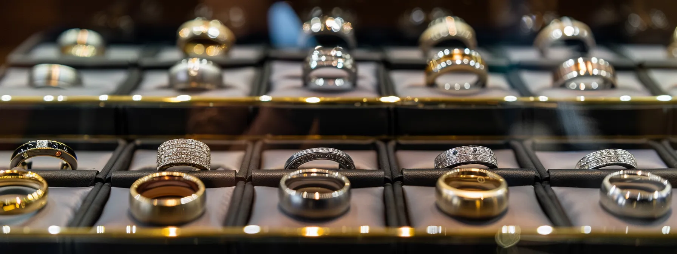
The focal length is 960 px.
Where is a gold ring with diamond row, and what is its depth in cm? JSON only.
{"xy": [44, 151], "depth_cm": 31.1}
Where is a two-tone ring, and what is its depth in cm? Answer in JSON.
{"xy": [466, 157], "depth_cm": 31.2}
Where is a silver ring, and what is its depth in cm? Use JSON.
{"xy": [314, 194], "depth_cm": 28.2}
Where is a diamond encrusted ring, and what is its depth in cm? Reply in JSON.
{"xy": [320, 156], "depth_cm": 31.2}
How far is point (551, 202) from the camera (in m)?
0.300
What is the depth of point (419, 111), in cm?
35.3
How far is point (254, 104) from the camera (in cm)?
35.3
